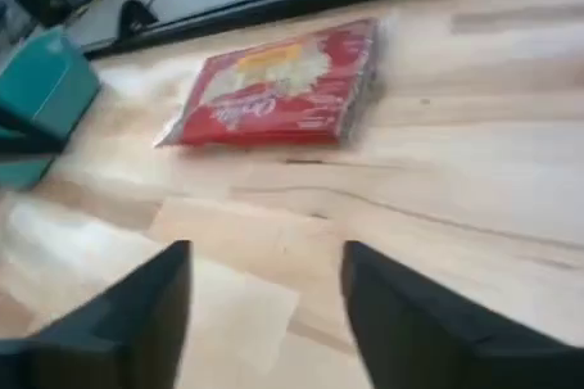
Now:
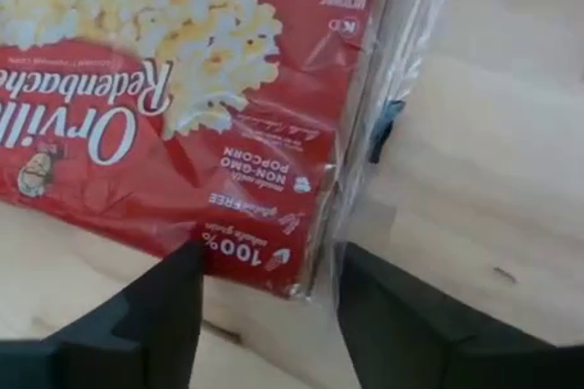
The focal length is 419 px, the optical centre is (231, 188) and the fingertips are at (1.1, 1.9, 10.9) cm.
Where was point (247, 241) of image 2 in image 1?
[316, 119]
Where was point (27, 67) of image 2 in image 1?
[234, 97]
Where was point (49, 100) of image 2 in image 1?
[241, 104]
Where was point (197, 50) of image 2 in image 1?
[298, 73]
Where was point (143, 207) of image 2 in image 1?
[277, 124]
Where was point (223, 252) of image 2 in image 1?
[307, 126]
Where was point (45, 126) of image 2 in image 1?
[238, 108]
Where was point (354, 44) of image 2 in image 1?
[355, 51]
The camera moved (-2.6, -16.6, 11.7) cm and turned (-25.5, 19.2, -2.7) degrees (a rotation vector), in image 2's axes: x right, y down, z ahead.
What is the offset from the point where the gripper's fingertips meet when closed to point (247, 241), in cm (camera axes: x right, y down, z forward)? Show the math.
Same point in image 1: (316, 119)
Lens distortion: small
Without the rotation = (316, 119) rotated by (25.5, -19.2, 2.7) degrees = (183, -101)
Disparity in y = -101 - 241 = -342 px
Pixels from centre = -101 - 188 = -289 px
Depth = (focal length * move down - pixels from centre * move ahead) / disparity = (419 * (-16.6) - (-289) * 11.7) / (-342) = (-6955.4 - (-3381.3)) / (-342) = -3574.1 / (-342) = 10.5 cm
Right of the camera = (x - centre x) * depth / focal length = (247 - 231) * 10.5 / 419 = 0.4 cm
Down from the camera = (y - centre y) * depth / focal length = (241 - 188) * 10.5 / 419 = 1.3 cm
From the fingertips = (right, down, depth) - fingertips = (0.4, 1.3, 10.5) - (1.1, 1.9, 10.9) = (-0.7, -0.6, -0.4) cm
Would closing now pinch that exact spot? yes
